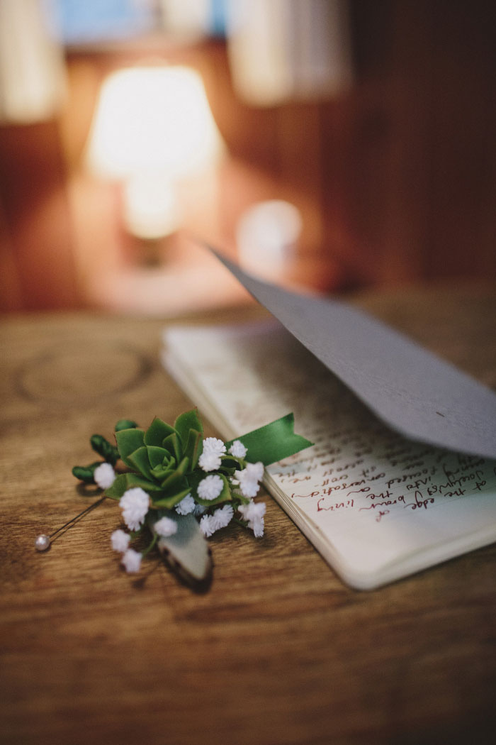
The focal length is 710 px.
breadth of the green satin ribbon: 15 millimetres
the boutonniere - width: 64 millimetres
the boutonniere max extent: 106 millimetres
